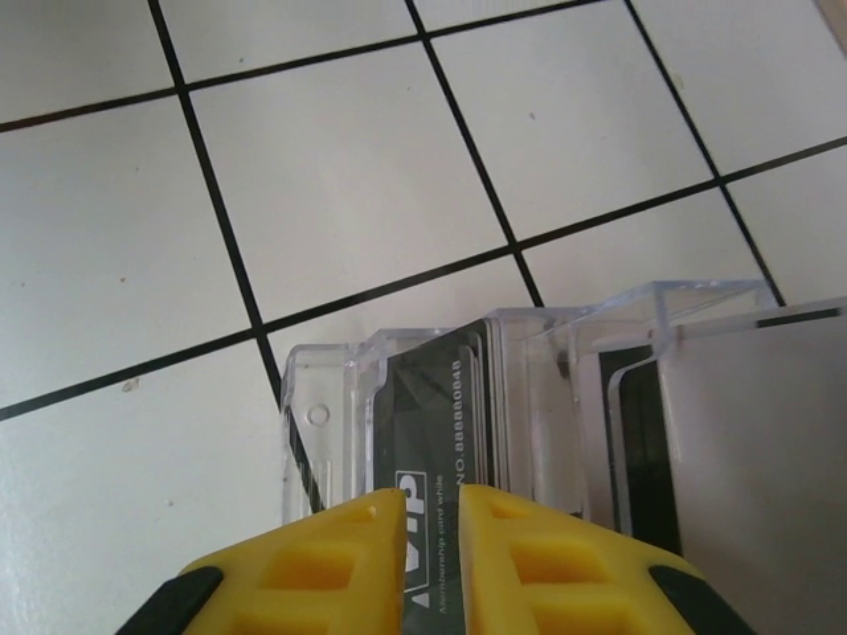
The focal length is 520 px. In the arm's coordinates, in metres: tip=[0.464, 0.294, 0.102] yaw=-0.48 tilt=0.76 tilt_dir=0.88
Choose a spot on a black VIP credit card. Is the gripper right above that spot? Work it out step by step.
Black VIP credit card: pixel (437, 410)
Spot straight below the gripper: (411, 506)
Gap right in the picture ≈ 0.005 m
Gap up in the picture ≈ 0.021 m
Picture right, in the arm's axes = (cos(yaw), sin(yaw)) = (cos(-0.48), sin(-0.48)) = (0.887, -0.462)
Picture up, in the arm's axes = (-sin(yaw), cos(yaw)) = (0.462, 0.887)
Move = gap right × picture right + gap up × picture up = 0.005 × (0.887, -0.462) + 0.021 × (0.462, 0.887) = (0.014, 0.016) m
Target = tip + move = (0.464, 0.294) + (0.014, 0.016) = (0.478, 0.310) m
Length of the move = √(0.014² + 0.016²) = 0.021 m
Lined up (within 0.02 m)? 0.021 ≥ 0.02, so no
